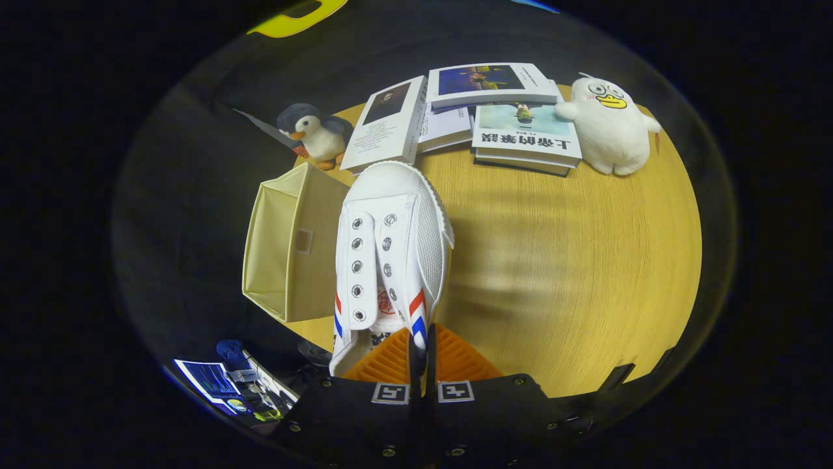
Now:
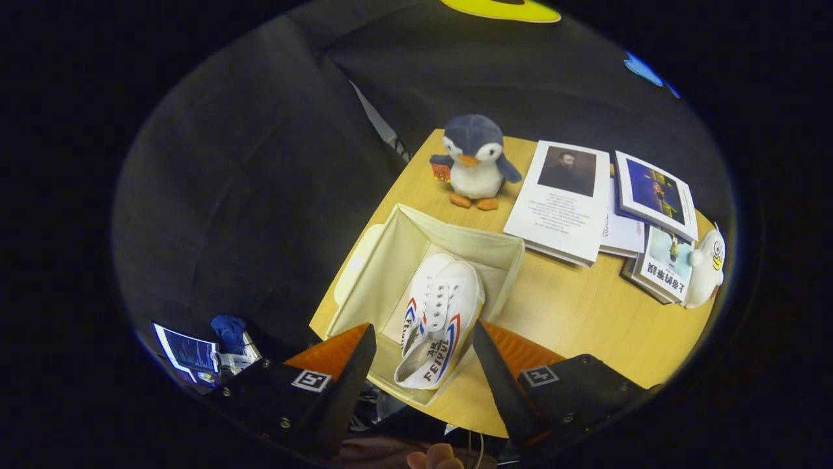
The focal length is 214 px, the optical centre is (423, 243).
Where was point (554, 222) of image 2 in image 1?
[369, 145]
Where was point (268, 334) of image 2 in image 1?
[260, 346]
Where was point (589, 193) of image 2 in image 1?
[398, 110]
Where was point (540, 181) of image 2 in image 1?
[365, 122]
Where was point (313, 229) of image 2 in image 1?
hidden
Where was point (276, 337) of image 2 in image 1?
[268, 347]
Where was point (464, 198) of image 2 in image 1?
[325, 162]
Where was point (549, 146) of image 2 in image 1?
[376, 95]
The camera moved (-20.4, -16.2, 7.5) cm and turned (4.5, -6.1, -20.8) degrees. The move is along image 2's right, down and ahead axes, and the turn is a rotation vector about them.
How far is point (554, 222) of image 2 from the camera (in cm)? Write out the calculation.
In image 1: (369, 145)
Lens distortion: too large to triangulate
Depth ≈ 30.8 cm
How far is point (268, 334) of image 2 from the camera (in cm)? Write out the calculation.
In image 1: (260, 346)
Lens distortion: too large to triangulate
Depth ≈ 76.8 cm
